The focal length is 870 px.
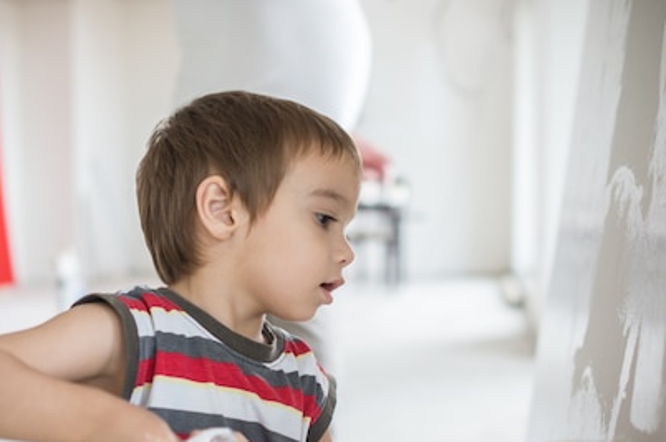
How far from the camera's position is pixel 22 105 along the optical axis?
616 centimetres

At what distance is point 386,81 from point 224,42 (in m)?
5.36

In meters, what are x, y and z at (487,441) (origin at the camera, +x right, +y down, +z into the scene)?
(0.41, 0.58, 2.27)

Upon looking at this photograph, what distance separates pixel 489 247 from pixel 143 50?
312cm

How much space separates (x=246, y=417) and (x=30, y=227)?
231 inches

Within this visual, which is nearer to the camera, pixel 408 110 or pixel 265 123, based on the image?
pixel 265 123

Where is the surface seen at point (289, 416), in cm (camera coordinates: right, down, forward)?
(-4, 17, 76)

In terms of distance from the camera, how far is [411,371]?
3125 millimetres

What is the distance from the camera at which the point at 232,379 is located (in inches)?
29.0

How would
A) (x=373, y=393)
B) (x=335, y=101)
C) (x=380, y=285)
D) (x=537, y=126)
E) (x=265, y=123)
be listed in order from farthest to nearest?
(x=380, y=285) > (x=537, y=126) > (x=373, y=393) > (x=335, y=101) > (x=265, y=123)

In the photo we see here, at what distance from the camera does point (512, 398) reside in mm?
2736

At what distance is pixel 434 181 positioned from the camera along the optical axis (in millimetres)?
6703

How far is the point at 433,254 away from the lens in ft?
22.0

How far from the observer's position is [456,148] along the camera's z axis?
6661mm

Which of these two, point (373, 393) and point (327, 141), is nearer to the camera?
point (327, 141)

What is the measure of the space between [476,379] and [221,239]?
93.6 inches

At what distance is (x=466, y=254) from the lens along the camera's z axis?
22.0 feet

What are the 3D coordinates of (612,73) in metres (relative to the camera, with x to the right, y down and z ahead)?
(0.27, -0.14, 0.87)

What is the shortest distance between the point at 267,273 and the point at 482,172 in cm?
604

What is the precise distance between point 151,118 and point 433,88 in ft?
7.32

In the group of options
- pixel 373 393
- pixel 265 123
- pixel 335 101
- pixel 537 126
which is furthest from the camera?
pixel 537 126

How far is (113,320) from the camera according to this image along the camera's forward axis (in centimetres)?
71

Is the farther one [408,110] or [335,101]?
[408,110]
